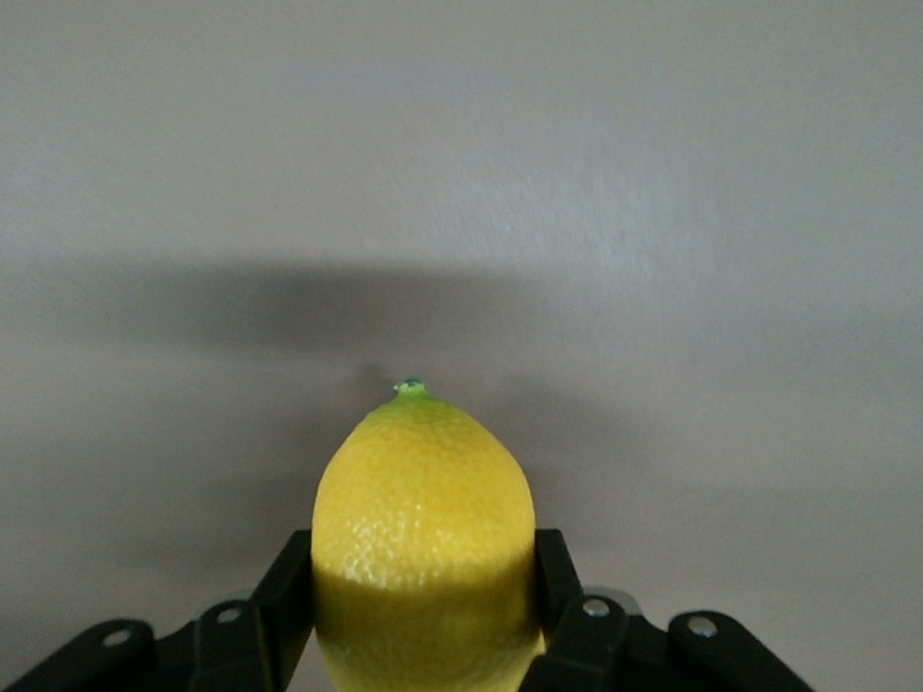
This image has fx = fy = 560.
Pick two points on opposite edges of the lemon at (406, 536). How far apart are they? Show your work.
Actual size ≈ 5.5 cm
Opposite edges: (312, 541), (534, 531)
Size in pixels = sqrt((534 - 312)^2 + (541 - 531)^2) = 222 px
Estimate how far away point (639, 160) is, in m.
0.193
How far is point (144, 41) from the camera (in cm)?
18.9
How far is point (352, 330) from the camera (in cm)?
20.3
